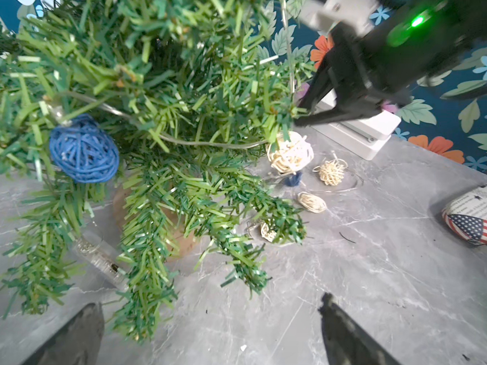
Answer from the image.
### Is the gripper's aim off the blue ball near column 83, row 150 by no more than 50 mm? Return a boolean.
false

### How far forward until the jaws are level with the blue ball near column 83, row 150? Tell me briefly.
37 mm.

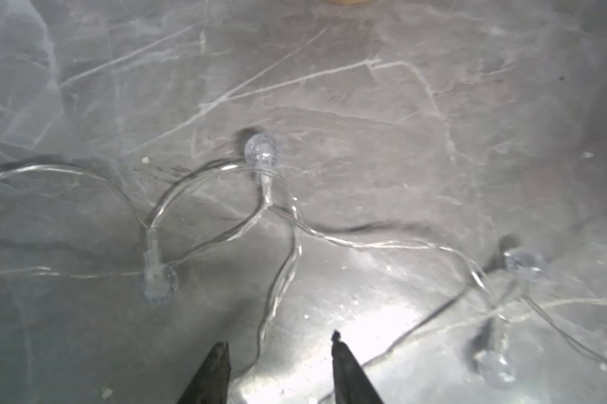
### How far forward until the jaws are level with the bulb near column 260, row 146? Tell me briefly.
69 mm.

